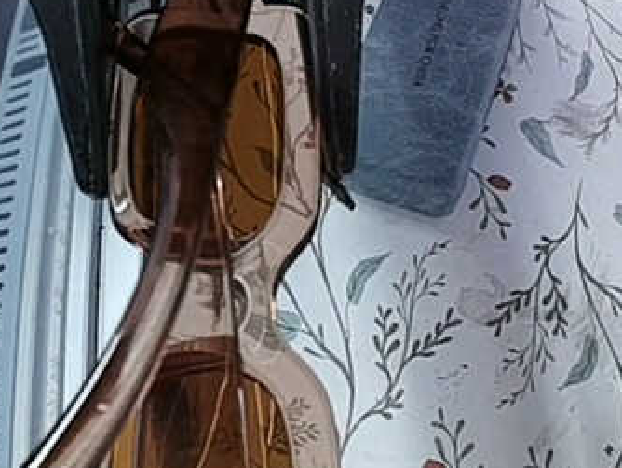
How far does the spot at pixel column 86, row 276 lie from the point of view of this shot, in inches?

12.0 in

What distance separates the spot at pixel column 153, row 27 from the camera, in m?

0.130 m

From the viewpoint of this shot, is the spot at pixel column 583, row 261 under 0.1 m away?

nope

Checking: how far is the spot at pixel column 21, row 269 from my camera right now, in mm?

312 mm

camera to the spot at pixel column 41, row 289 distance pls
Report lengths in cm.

30.5 cm

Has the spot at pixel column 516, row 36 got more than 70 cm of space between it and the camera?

nope

